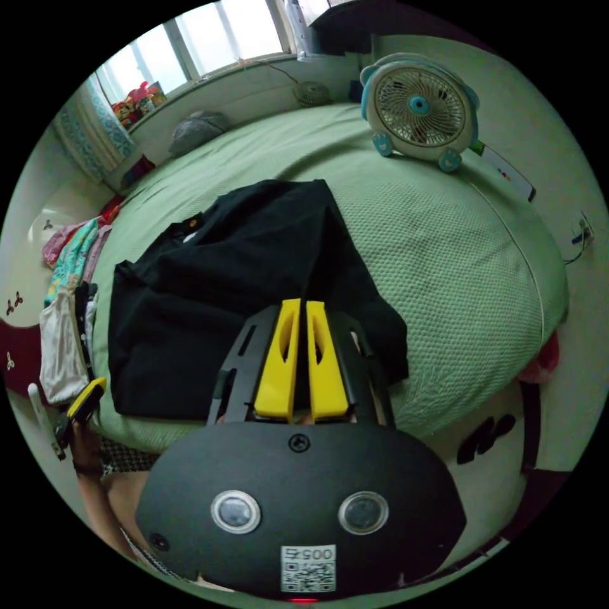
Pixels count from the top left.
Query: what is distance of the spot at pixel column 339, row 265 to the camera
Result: About 21.8 centimeters.
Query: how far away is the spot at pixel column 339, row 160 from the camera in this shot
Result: About 30.9 centimeters.
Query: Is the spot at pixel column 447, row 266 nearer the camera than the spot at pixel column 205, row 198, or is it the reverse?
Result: The spot at pixel column 447, row 266.
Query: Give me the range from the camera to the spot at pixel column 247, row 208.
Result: About 27.6 centimeters.
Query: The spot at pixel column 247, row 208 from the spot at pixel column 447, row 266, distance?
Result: About 33.6 centimeters.
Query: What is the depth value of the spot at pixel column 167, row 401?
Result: About 20.0 centimeters.
